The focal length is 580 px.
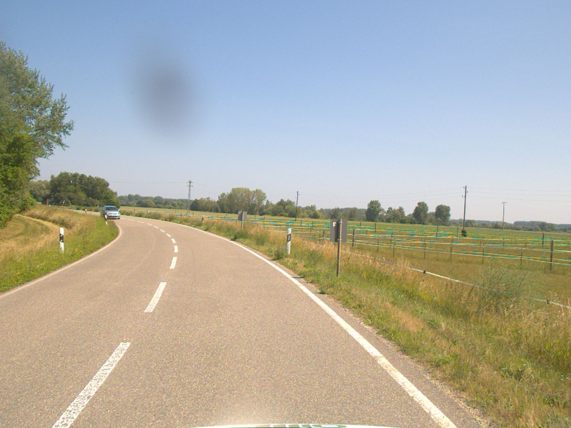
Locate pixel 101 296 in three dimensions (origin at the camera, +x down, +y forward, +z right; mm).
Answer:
(1428, 10370, -3345)

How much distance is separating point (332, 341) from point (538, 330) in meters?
2.87

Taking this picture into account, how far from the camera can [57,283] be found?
489 inches

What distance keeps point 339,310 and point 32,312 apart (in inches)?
186

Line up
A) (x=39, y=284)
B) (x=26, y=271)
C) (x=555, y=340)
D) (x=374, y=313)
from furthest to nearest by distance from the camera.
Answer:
(x=26, y=271), (x=39, y=284), (x=374, y=313), (x=555, y=340)

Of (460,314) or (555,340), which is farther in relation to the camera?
(460,314)

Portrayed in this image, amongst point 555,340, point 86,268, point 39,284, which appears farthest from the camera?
point 86,268

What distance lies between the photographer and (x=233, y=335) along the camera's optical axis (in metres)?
7.14

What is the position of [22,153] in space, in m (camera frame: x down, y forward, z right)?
(-4.34, 42.61, -19.68)

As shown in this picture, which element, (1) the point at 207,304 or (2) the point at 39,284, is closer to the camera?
(1) the point at 207,304

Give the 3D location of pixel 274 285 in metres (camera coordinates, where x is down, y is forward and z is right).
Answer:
(1.42, 11.97, -0.22)

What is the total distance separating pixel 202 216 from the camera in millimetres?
47621

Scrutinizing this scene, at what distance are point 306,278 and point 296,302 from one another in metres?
3.36

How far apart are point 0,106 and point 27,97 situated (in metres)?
2.23

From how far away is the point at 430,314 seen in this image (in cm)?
902

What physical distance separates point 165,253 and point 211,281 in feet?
26.7

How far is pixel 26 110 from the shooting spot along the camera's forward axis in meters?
49.6

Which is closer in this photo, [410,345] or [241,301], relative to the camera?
[410,345]

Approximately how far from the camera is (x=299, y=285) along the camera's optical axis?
1197cm

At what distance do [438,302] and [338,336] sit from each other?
4120mm

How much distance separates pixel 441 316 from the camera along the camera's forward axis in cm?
870

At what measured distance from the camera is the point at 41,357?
6.09 metres

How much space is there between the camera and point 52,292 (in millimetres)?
10910
